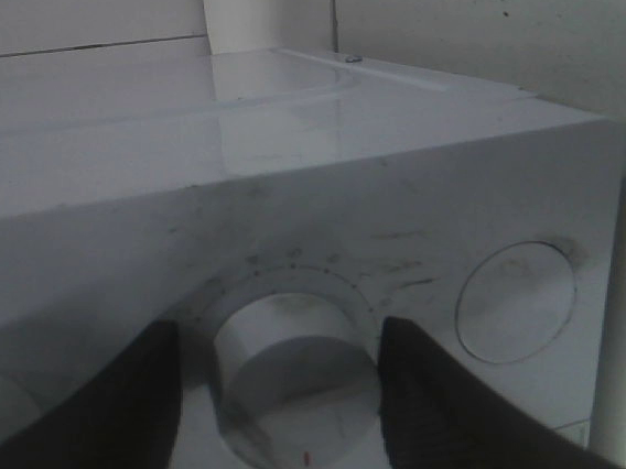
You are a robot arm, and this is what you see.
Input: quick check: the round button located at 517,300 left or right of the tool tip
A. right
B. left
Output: A. right
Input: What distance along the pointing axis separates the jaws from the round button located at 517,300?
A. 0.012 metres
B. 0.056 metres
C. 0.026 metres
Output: C. 0.026 metres
